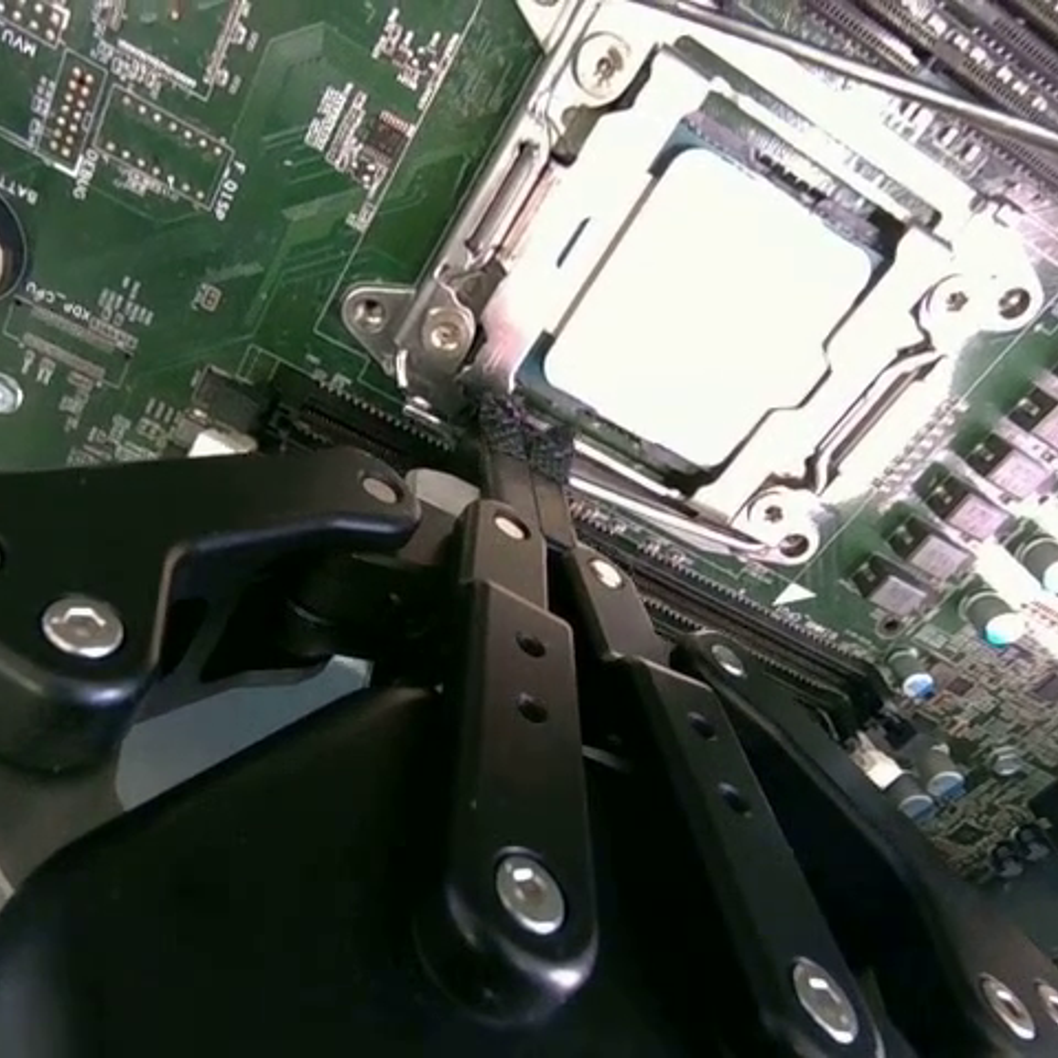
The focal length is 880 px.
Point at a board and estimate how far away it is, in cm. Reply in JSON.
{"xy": [221, 175], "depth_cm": 13.9}
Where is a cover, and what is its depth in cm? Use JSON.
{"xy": [646, 128], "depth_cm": 12.8}
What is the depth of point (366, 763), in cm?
7.8
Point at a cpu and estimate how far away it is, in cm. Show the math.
Pixel: (708, 296)
Opposite edges: (634, 430), (792, 199)
Apparent span = sqrt((792 - 634)^2 + (430 - 199)^2) = 280 px
True span: about 4.3 cm
Depth = focal length * true span / apparent span = 880 * 4.3 / 280 = 13.5 cm
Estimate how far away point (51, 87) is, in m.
0.133
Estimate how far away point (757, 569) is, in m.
0.175
